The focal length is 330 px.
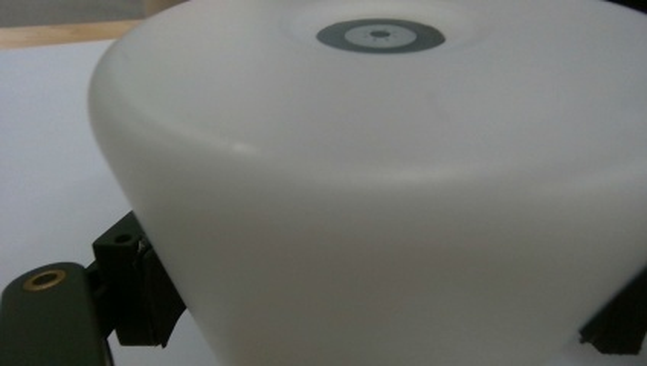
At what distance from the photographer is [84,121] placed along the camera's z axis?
0.761ft

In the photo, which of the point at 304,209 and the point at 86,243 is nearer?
the point at 304,209

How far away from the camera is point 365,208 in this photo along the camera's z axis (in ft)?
0.116

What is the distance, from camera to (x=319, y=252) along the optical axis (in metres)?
0.036

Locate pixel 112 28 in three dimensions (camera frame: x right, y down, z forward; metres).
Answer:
(-0.247, -0.181, 0.383)

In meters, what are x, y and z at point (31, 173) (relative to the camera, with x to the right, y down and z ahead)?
(-0.168, -0.006, 0.189)

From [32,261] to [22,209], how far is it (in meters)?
0.036

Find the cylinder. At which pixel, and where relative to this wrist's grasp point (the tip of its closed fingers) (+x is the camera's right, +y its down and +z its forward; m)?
(382, 189), offset (-0.003, -0.007, -0.077)

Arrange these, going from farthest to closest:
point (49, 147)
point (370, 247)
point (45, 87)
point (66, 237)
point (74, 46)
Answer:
1. point (74, 46)
2. point (45, 87)
3. point (49, 147)
4. point (66, 237)
5. point (370, 247)

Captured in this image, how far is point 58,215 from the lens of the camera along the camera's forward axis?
6.85 inches

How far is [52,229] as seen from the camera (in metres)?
0.168

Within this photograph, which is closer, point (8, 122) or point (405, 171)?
point (405, 171)

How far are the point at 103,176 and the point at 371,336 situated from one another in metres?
0.214

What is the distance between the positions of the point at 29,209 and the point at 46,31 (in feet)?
0.913

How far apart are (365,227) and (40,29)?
0.463 metres

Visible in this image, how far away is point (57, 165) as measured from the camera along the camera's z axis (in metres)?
0.198

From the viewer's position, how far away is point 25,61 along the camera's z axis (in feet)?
0.875

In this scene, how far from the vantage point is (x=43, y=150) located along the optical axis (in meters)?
0.204
